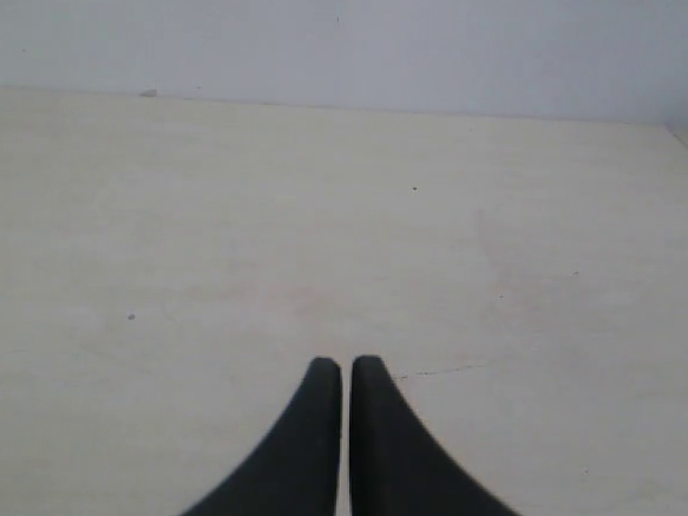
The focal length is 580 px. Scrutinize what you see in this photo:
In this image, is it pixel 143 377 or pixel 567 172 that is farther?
pixel 567 172

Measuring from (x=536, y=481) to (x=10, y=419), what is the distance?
25.5 cm

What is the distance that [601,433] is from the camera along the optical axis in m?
0.298

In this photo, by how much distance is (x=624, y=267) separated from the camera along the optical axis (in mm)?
414

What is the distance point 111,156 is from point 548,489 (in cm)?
43.3

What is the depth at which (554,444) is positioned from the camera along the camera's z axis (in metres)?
0.292

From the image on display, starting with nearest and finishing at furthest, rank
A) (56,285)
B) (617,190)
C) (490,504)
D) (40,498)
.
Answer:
(490,504) → (40,498) → (56,285) → (617,190)

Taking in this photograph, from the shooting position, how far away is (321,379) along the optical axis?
0.105 metres

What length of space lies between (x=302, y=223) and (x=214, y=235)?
66 millimetres

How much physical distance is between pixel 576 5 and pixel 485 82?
0.352ft

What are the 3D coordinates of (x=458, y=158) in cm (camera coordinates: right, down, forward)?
(10.7, -9.3, 54.3)

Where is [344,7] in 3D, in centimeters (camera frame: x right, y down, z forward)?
(0.0, -24.1, 55.8)

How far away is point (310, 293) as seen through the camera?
37.8cm

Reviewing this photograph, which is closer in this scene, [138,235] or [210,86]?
[138,235]

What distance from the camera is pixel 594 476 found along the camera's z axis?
0.914 feet

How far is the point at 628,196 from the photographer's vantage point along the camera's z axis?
49.8cm

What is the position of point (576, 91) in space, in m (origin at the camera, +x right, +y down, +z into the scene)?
(0.244, -0.175, 0.607)

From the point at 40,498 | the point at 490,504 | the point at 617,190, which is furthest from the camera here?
the point at 617,190

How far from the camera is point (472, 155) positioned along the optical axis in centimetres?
55.1

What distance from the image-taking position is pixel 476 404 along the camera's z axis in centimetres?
31.0

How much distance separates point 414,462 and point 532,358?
280 millimetres

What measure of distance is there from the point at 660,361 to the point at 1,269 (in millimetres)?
412

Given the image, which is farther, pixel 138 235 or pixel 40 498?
pixel 138 235
